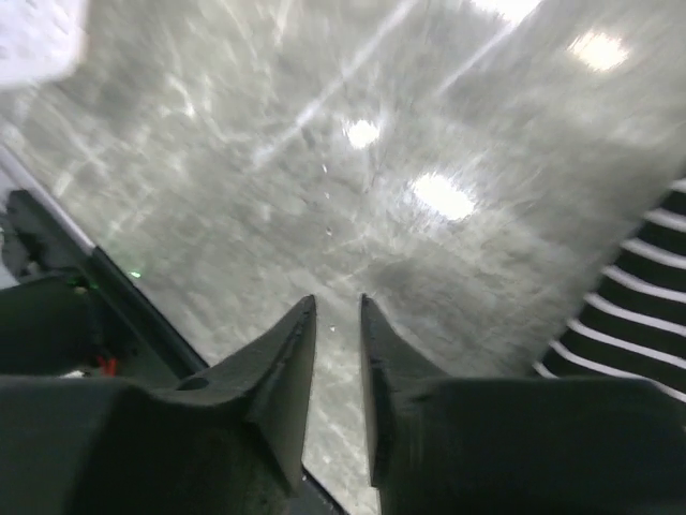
* **pixel (474, 334) distance from viewpoint:** 16 cm.
* **pixel (244, 232) depth (from camera):** 20 cm.
* **depth of pixel (53, 205):** 28 cm.
* **more distant: pixel (608, 333) or pixel (163, 26):** Pixel (163, 26).
* **pixel (212, 62) depth value:** 19 cm.
